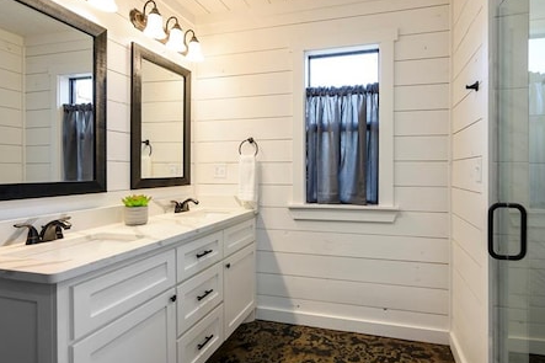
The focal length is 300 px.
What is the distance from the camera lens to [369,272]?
2.20 meters

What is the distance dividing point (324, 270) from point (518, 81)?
1684 mm

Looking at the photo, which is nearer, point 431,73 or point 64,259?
point 64,259

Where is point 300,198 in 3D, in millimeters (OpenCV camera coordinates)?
(225, 125, 2317)

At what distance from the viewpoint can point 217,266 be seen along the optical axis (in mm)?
1907

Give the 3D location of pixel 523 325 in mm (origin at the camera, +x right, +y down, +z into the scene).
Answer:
(1039, 592, 1214)

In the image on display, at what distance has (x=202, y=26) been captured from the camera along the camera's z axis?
8.32ft

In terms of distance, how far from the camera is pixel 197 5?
2.37 meters

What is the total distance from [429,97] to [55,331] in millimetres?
2251

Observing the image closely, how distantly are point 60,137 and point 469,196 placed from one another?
2.11 metres

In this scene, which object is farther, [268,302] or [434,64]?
[268,302]

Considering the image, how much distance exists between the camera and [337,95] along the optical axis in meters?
2.22

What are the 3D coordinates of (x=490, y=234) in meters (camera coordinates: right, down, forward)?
(0.92, 0.22, 1.24)

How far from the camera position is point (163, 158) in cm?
224

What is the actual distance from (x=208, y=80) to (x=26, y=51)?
50.4 inches

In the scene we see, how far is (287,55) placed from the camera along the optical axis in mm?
2304

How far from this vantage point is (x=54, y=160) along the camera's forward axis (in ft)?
5.06

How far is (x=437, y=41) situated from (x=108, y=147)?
7.22 ft

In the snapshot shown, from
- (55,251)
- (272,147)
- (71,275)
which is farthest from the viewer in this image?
(272,147)

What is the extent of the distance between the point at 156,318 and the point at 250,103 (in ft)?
5.28

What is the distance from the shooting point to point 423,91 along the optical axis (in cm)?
199

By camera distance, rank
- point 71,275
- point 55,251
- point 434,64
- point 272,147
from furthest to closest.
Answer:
point 272,147 > point 434,64 > point 55,251 > point 71,275

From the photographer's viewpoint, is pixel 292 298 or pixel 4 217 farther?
pixel 292 298
